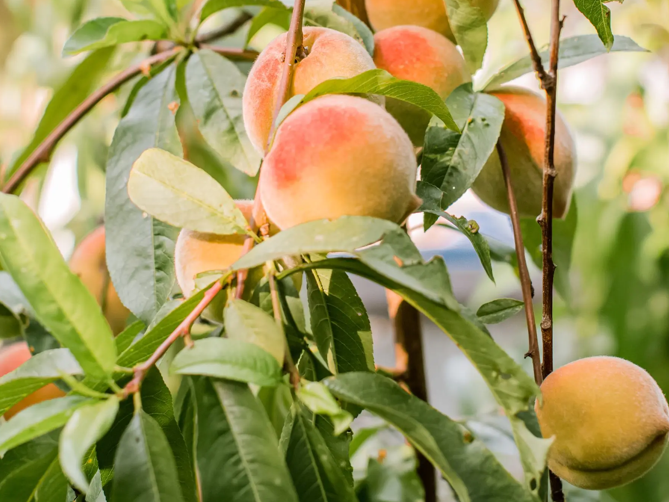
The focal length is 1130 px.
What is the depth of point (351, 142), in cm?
40.5
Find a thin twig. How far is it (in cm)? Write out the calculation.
Location: (522, 268)
Opposite edges: (499, 144), (539, 383)
Apparent size = √((539 - 499)² + (383 - 144)²) = 242 px
True size ≈ 10.4 cm
Depth = focal length × true size / apparent size = 1130 × 10.4 / 242 = 48.6 cm
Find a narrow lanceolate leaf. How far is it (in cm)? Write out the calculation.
Location: (125, 219)
Opposite edges: (135, 314), (147, 82)
Apparent size = √((147 - 135)² + (314 - 82)²) = 232 px
True size ≈ 10.6 cm
Depth = focal length × true size / apparent size = 1130 × 10.6 / 232 = 51.6 cm
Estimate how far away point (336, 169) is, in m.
0.404
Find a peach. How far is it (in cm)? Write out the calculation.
Location: (339, 165)
Opposite edges: (260, 174), (413, 154)
Apparent size = √((413 - 260)² + (174 - 154)²) = 154 px
True size ≈ 5.6 cm
Depth = focal length × true size / apparent size = 1130 × 5.6 / 154 = 41.1 cm
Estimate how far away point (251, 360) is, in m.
0.378
